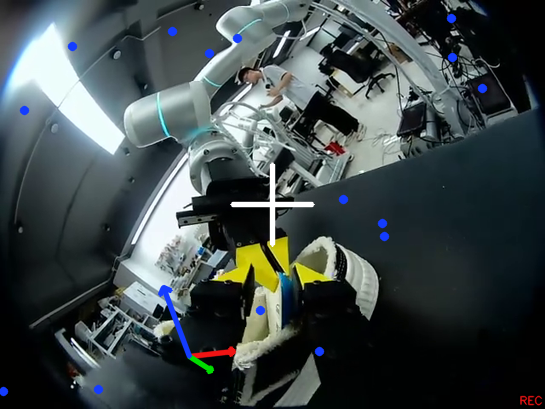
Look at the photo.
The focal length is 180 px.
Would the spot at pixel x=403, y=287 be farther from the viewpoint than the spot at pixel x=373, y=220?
no
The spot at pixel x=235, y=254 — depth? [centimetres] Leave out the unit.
14
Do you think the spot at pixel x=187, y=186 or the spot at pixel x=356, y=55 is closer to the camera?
spot at pixel x=356, y=55
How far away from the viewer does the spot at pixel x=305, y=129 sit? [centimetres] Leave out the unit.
221
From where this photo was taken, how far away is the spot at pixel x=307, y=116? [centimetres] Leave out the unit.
215
